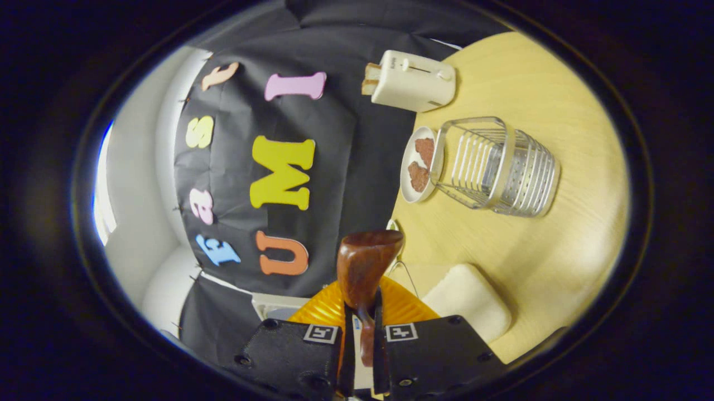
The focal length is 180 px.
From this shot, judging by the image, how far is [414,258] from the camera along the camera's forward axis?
45.0cm

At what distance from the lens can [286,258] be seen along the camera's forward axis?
89.4cm

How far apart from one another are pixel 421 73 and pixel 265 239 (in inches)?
39.64

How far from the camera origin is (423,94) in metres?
0.28

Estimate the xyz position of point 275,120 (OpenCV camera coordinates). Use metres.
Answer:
(-0.385, -0.438, 0.683)

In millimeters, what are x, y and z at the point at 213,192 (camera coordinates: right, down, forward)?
(-816, -66, 758)

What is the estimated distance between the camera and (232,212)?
2.619 feet

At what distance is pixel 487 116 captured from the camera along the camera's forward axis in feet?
0.61

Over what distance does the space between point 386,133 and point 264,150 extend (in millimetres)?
569

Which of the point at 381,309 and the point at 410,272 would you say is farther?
the point at 410,272

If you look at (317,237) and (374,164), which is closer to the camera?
(374,164)

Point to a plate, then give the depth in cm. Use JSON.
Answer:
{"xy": [409, 167], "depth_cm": 52.9}

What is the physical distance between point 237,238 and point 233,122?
2.373 feet

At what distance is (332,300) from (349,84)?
87.4cm

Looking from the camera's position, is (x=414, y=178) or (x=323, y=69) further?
(x=323, y=69)

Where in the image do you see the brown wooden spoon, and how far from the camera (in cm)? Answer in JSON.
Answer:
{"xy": [365, 268], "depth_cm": 8.2}

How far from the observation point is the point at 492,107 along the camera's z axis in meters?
0.18

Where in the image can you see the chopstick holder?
[496,167]

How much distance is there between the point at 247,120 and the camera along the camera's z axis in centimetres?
65.7

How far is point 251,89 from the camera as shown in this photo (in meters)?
0.60
